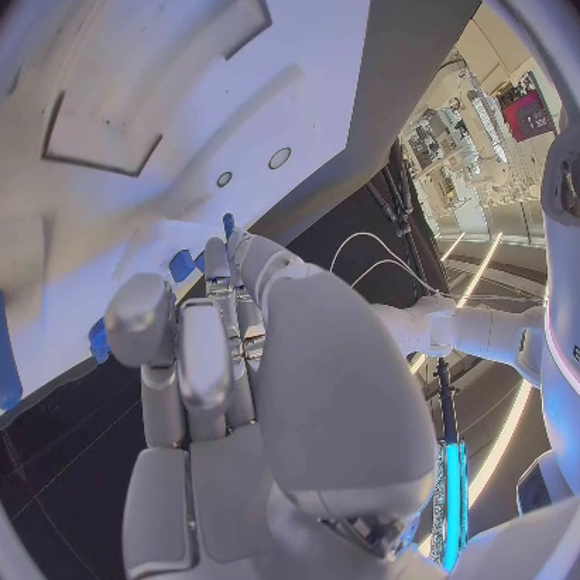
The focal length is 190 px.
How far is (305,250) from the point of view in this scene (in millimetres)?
685

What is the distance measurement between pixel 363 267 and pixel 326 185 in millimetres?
397

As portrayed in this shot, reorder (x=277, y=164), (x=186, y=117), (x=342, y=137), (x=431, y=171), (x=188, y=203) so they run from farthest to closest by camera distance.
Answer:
(x=431, y=171), (x=342, y=137), (x=277, y=164), (x=188, y=203), (x=186, y=117)

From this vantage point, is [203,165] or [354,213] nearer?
[203,165]

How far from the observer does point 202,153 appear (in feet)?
0.30

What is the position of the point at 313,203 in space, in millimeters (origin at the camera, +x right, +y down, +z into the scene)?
(54, -156, 413)

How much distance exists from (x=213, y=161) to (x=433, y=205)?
13.028ft

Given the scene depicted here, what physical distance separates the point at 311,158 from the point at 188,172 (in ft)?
0.48

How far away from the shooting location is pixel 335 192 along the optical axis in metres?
0.45

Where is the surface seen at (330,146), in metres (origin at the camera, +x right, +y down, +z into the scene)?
(0.048, -0.136, 0.198)

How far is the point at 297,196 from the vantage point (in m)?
0.29

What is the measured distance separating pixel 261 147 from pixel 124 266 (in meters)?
0.13

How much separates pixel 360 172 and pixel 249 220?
1.036ft

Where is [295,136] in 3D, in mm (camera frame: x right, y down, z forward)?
(5, -103, 140)

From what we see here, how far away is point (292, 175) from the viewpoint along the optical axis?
0.21 meters

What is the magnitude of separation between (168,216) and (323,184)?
27.8cm

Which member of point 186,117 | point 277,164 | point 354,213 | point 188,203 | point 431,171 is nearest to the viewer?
point 186,117

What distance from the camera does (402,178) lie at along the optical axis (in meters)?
0.54

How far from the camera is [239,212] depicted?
195 millimetres

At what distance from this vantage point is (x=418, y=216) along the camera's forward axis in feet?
3.93

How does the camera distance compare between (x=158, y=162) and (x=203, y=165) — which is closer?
(x=158, y=162)

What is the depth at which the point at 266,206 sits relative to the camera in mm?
237

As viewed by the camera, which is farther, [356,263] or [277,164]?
[356,263]
